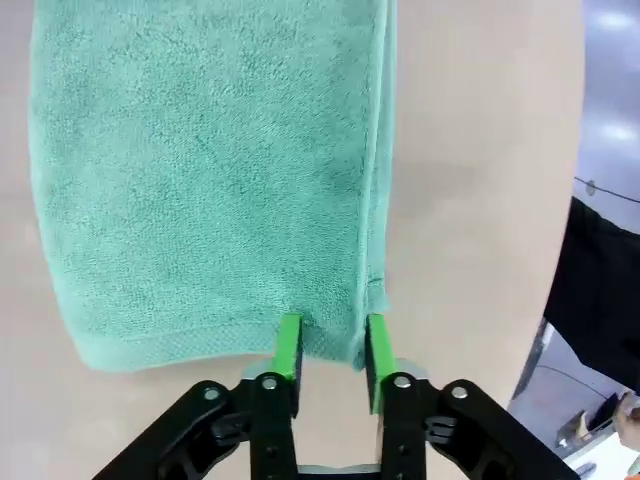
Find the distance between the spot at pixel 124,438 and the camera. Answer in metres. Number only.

0.197

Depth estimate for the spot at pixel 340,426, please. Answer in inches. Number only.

9.1

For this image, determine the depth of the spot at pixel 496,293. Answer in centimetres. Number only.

22.2

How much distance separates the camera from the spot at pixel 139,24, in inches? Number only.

4.6

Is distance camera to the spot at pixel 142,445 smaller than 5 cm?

No

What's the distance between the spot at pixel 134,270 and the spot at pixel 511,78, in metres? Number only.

0.223

